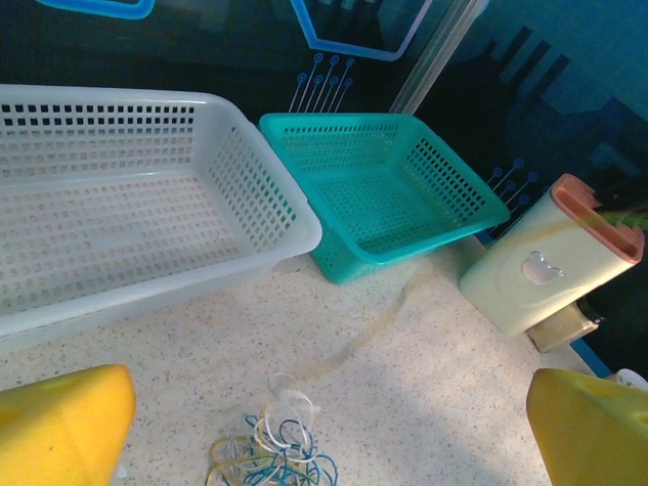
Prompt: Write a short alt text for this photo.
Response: Two baskets and tangled strings on a speckled surface

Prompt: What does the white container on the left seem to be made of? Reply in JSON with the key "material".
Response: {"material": "plastic"}

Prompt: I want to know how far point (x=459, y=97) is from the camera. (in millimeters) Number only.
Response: 792

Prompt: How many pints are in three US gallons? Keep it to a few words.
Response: 24 pints

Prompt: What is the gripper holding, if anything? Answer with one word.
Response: Nothing

